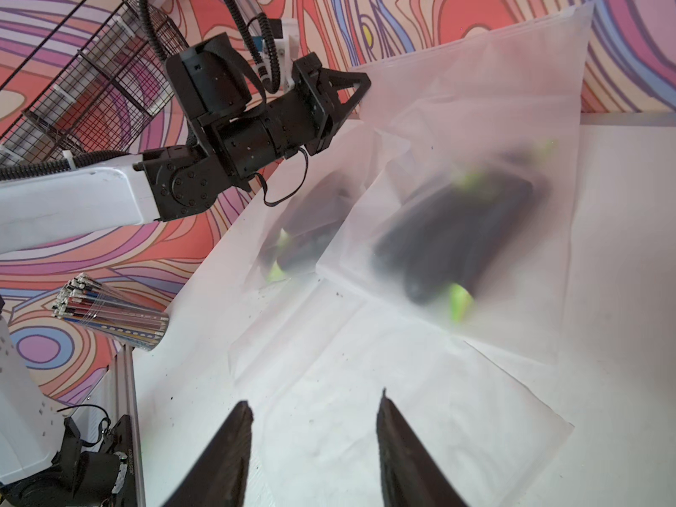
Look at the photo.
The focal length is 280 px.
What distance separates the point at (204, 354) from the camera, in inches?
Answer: 19.0 in
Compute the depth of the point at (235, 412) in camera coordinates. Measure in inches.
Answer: 3.3 in
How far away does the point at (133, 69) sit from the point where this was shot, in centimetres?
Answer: 49.7 cm
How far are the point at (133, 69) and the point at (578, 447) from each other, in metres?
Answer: 0.763 m
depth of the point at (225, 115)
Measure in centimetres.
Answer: 28.2 cm
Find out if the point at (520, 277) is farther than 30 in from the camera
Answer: no
